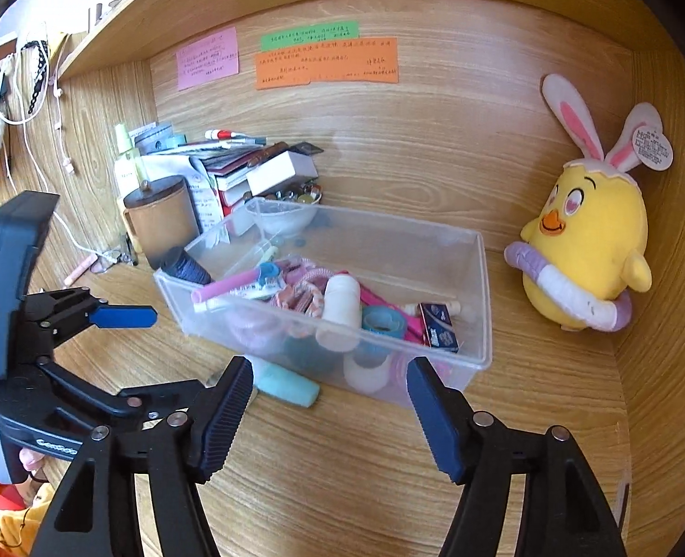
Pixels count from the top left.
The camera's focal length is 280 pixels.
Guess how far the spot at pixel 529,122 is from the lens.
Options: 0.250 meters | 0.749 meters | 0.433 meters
0.250 meters
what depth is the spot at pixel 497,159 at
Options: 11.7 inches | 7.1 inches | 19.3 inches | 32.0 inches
11.7 inches
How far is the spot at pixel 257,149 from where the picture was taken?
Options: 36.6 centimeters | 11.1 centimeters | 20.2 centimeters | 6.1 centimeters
36.6 centimeters
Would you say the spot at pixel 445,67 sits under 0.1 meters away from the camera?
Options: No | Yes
No
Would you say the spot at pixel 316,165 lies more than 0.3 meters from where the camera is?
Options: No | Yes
Yes
